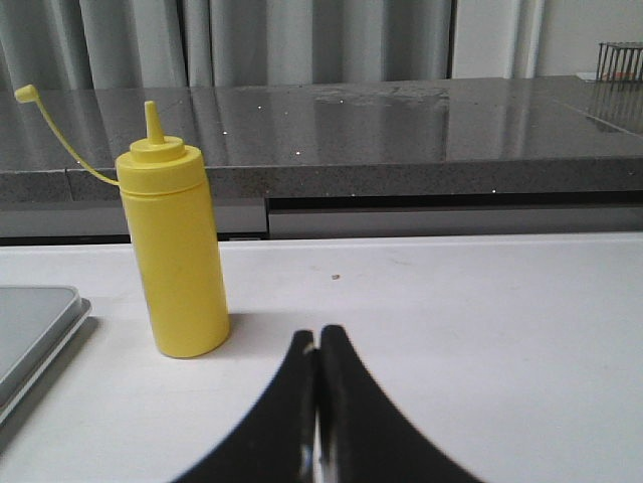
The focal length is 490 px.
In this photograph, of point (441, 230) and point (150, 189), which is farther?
point (441, 230)

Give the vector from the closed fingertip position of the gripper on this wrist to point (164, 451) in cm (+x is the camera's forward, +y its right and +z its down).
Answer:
(20.6, -10.3, 11.1)

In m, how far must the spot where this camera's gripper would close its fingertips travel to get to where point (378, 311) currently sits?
0.35

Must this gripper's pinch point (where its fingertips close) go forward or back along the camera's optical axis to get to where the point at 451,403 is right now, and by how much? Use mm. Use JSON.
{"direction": "forward", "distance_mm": 233}

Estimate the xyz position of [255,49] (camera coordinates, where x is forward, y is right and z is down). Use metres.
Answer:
(1.136, -0.143, -0.411)

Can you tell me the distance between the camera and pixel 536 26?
1034 millimetres

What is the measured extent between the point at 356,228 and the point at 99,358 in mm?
317

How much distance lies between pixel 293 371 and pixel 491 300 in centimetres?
41.0

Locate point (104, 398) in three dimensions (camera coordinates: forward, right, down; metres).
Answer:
(0.366, -0.157, 0.124)

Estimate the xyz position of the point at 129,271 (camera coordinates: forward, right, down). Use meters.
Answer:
(0.548, -0.209, 0.045)

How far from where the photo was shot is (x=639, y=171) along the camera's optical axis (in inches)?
21.39

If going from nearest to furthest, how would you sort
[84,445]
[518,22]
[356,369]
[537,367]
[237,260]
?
1. [356,369]
2. [84,445]
3. [537,367]
4. [237,260]
5. [518,22]

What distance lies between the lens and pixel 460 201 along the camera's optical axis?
0.60 metres

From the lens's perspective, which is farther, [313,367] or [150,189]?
[150,189]

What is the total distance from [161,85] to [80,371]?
0.87 metres

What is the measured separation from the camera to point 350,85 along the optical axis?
1.06 meters

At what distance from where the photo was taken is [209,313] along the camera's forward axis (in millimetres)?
396

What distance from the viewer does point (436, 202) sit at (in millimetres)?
599

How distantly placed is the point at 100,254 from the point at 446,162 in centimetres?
41.5

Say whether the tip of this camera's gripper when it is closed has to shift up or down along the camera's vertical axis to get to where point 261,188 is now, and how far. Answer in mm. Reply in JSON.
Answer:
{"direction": "up", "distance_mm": 79}

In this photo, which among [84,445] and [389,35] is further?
[389,35]

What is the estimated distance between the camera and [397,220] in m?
0.60

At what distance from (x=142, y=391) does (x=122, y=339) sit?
2.94 inches

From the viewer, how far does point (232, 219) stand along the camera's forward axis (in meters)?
0.61

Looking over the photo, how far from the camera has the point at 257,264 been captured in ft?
1.80

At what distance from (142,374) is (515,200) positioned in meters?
0.45

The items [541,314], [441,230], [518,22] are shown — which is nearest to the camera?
[541,314]
